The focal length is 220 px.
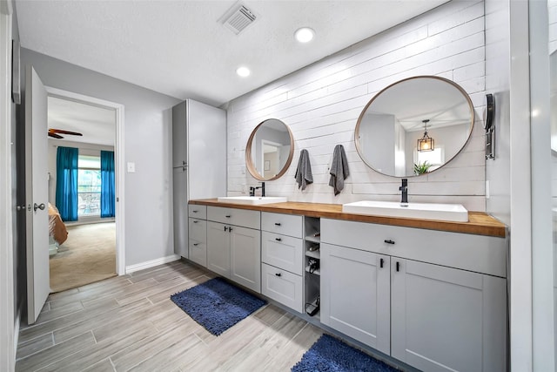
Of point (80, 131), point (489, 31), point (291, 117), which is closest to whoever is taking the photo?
point (489, 31)

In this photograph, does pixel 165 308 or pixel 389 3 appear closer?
pixel 389 3

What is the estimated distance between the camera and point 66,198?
610cm

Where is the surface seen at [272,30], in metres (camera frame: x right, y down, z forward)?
(-0.05, -1.31, 1.81)

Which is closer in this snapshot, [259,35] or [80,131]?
[259,35]

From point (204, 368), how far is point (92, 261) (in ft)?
9.44

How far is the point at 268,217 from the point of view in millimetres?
1874

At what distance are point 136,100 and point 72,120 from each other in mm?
2947

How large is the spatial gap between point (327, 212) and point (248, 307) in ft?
3.70

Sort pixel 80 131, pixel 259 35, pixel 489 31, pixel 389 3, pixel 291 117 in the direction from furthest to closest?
1. pixel 80 131
2. pixel 291 117
3. pixel 259 35
4. pixel 389 3
5. pixel 489 31

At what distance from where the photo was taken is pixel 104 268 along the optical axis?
282cm

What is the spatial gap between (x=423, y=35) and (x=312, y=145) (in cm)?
122

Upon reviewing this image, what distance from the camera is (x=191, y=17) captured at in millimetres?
1679

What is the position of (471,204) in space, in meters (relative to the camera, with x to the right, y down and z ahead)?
(1.32, 0.12, 1.47)

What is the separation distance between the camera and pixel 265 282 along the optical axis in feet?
6.25

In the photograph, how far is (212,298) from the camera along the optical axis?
2018 millimetres

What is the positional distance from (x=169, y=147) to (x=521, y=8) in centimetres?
337

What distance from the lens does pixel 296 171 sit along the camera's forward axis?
7.89 feet

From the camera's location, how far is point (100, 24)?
68.9 inches

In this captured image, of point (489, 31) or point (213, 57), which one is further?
point (213, 57)

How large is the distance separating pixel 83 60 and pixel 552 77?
3467mm

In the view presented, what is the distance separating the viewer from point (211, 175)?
10.1 feet

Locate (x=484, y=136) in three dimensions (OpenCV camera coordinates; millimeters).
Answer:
(1364, -329, 1425)
